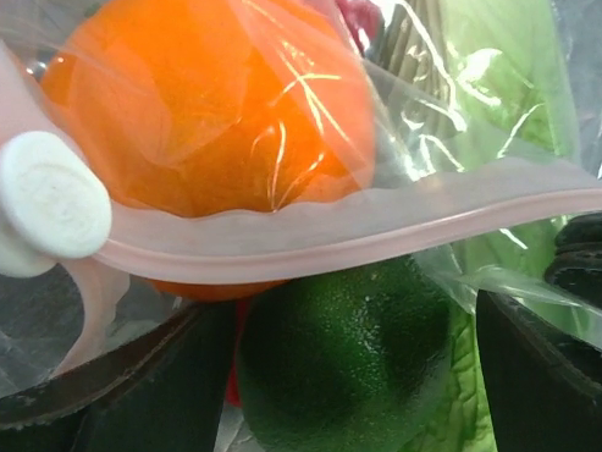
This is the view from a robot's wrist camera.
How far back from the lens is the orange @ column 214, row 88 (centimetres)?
About 10.5 centimetres from the camera.

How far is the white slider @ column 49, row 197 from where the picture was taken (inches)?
Looks like 3.5 inches.

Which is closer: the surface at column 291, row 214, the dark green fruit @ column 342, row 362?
I'd say the surface at column 291, row 214.

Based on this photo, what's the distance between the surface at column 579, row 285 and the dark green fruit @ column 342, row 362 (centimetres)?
About 5.7 centimetres.

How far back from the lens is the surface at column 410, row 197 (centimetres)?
9.3 centimetres, roughly.

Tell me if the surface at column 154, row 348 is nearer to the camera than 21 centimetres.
Yes

